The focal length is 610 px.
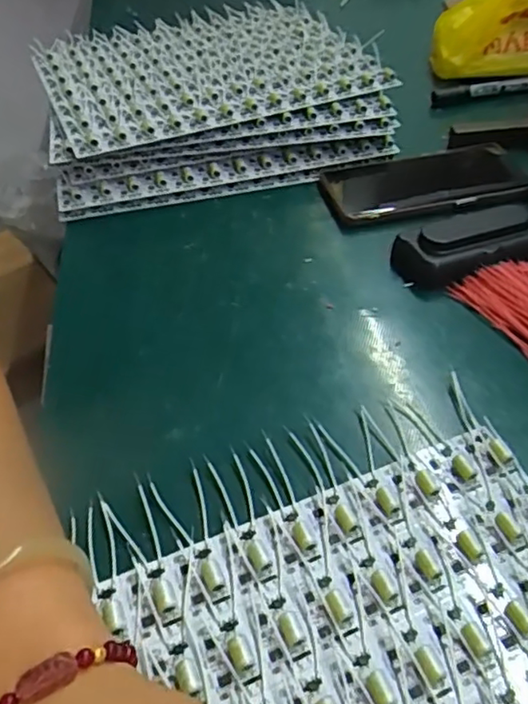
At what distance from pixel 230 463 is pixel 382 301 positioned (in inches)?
6.31

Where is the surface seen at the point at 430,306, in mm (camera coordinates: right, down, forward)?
(111, -30, 400)

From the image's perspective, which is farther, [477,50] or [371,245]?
[477,50]

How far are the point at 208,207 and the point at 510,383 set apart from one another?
0.911ft

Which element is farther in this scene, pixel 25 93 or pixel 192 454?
pixel 25 93

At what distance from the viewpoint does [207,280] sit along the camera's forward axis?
1.403ft

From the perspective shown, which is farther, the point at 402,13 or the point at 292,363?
the point at 402,13

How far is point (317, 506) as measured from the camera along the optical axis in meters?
0.30

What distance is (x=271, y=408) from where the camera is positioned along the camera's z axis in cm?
34.7

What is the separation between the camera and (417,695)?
9.60 inches

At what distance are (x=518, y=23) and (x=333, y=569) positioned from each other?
22.12 inches

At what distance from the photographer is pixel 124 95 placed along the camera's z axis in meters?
0.53

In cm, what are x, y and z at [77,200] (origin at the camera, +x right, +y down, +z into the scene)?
(-14.9, -12.2, 48.5)

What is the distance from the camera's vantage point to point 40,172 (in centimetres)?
137.2

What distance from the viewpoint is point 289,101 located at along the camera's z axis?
0.51 meters

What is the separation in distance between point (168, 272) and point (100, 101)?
0.20m

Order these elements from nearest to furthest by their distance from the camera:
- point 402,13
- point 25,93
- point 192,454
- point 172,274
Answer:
point 192,454 < point 172,274 < point 402,13 < point 25,93

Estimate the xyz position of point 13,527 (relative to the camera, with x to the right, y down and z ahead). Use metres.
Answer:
(-0.094, 0.065, 0.234)

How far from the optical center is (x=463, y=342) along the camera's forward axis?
1.225 feet

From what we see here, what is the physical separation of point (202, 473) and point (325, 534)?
0.07m

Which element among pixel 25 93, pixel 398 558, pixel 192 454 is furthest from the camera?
pixel 25 93

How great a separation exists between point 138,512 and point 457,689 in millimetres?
160

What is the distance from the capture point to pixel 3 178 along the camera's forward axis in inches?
56.92
